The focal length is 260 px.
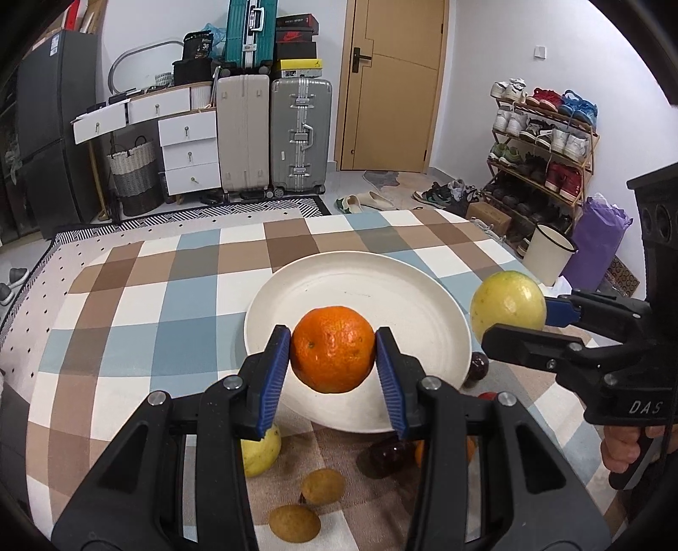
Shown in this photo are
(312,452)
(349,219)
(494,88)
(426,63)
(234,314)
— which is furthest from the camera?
(426,63)

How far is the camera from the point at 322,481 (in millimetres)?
113

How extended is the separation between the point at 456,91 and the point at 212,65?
1.929 m

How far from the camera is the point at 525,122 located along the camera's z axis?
1009mm

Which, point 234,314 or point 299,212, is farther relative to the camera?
point 299,212

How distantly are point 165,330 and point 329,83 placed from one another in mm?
1478

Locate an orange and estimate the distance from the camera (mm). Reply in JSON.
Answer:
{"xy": [331, 348], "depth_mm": 104}

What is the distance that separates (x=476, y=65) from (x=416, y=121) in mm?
801

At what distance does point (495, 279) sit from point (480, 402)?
80 mm

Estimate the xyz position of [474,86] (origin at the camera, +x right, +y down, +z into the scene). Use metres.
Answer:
(1.153, -1.443, 1.496)

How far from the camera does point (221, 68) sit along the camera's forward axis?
1.042 metres

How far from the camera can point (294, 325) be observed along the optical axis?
235 mm

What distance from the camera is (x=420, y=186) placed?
1963 mm

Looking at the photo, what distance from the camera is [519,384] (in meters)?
0.187

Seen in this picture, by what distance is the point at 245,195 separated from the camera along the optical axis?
1.489 meters

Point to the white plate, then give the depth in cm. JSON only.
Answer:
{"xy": [402, 290], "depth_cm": 27.9}

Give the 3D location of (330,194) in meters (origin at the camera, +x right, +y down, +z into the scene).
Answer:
(-0.006, -0.458, 1.648)

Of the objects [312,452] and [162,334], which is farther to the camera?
[162,334]

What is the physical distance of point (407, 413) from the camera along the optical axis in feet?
0.227
